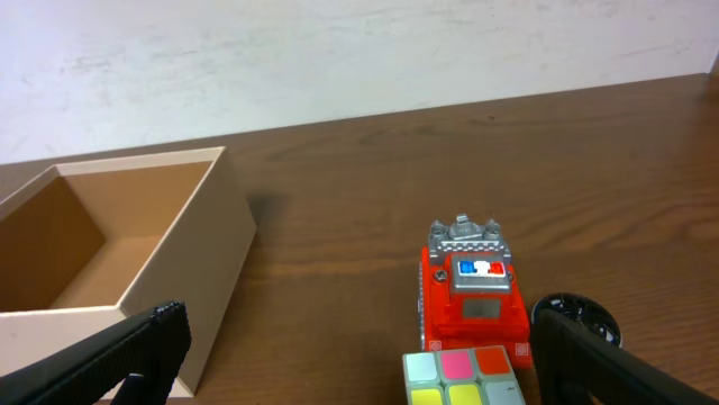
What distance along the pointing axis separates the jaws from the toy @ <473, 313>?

9.9 cm

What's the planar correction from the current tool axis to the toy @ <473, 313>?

7.0 cm right / 8.1 cm down

